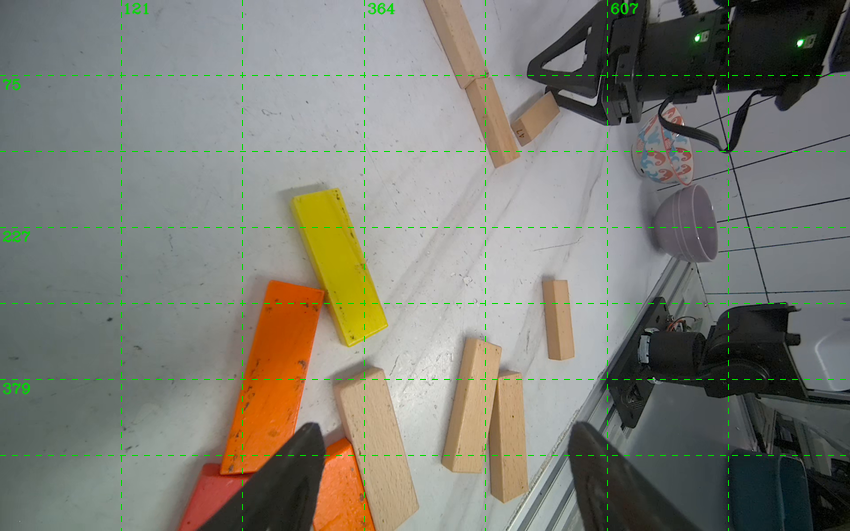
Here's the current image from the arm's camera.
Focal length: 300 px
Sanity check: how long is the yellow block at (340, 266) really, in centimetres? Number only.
8.9
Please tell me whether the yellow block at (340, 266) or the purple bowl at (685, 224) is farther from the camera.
purple bowl
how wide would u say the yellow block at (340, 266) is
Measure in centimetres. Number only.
3.0
